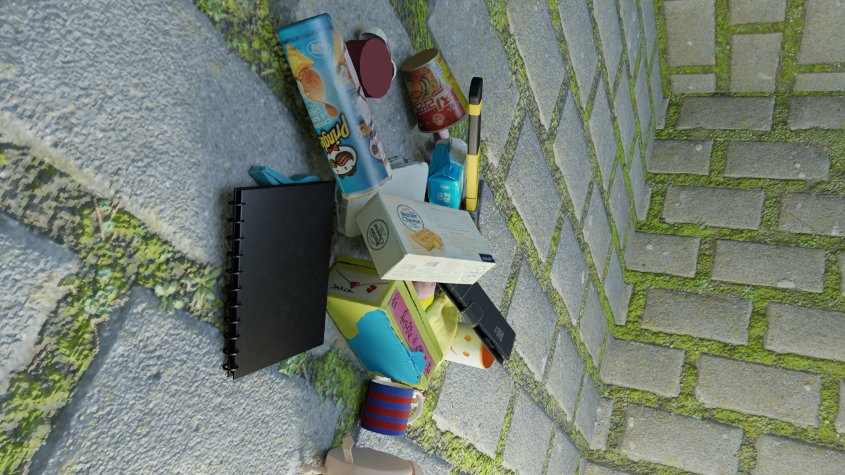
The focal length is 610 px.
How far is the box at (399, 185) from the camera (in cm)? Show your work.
Endpoints: (336, 218), (428, 168)
Physical span ≈ 16.4 cm
Apparent span = √((428 − 336)² + (218 − 168)²) = 105 px
Distance from the camera = focal length × physical span ÷ apparent span = 610 × 16.4 ÷ 105 = 95.3 cm
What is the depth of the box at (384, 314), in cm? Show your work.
Endpoints: (338, 257), (427, 387)
Physical span ≈ 23.8 cm
Apparent span = √((427 − 338)² + (387 − 257)²) = 158 px
Distance from the camera = focal length × physical span ÷ apparent span = 610 × 23.8 ÷ 158 = 91.9 cm
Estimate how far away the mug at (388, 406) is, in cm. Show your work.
Endpoints: (365, 399), (420, 413)
Physical span ≈ 9.6 cm
Apparent span = √((420 − 365)² + (413 − 399)²) = 57 px
Distance from the camera = focal length × physical span ÷ apparent span = 610 × 9.6 ÷ 57 = 102.7 cm
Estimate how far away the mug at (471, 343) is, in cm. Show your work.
Endpoints: (452, 341), (494, 359)
Physical span ≈ 9.2 cm
Apparent span = √((494 − 452)² + (359 − 341)²) = 46 px
Distance from the camera = focal length × physical span ÷ apparent span = 610 × 9.2 ÷ 46 = 122.0 cm
